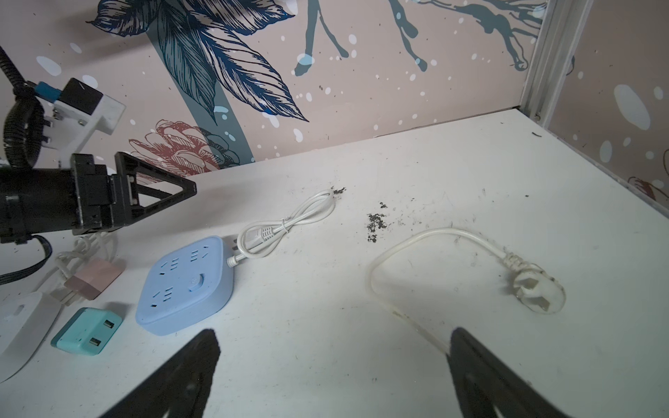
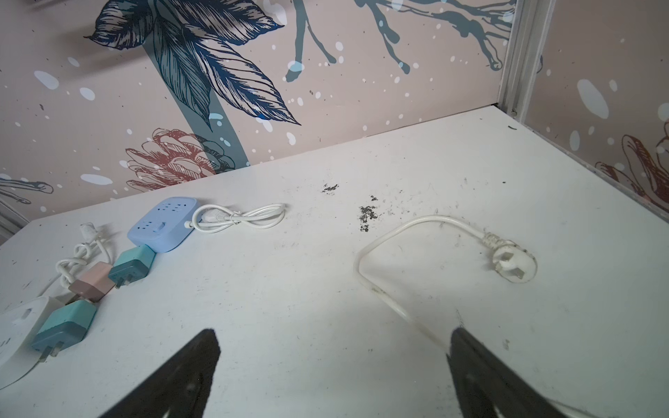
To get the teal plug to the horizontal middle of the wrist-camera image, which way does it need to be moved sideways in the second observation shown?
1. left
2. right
2. right
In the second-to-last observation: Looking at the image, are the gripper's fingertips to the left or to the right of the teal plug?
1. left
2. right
2. right
